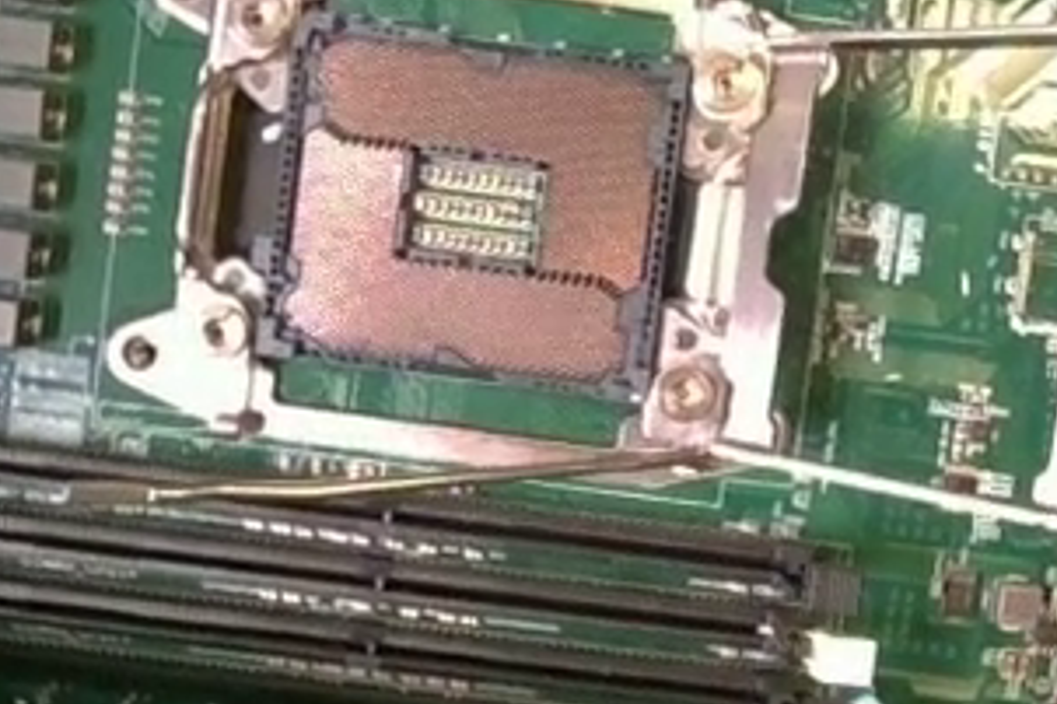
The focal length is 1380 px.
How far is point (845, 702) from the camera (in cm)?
20.3
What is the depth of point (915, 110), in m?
0.211
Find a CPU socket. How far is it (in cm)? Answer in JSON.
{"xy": [414, 204], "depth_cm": 20.8}
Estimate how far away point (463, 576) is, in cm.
21.0
